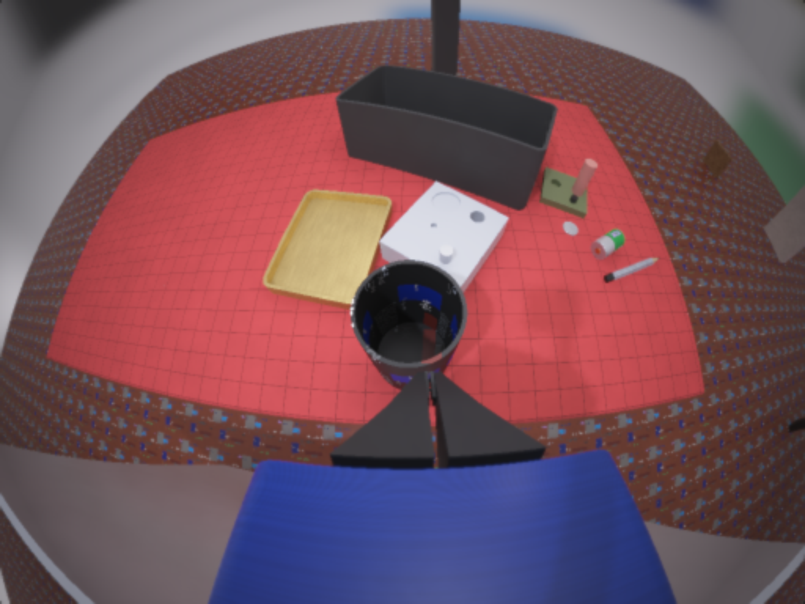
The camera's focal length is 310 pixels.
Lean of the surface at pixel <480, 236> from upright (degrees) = 90
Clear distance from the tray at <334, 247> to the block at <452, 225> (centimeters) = 0.6
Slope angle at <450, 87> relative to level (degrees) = 90
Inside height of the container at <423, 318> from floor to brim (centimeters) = 11.1
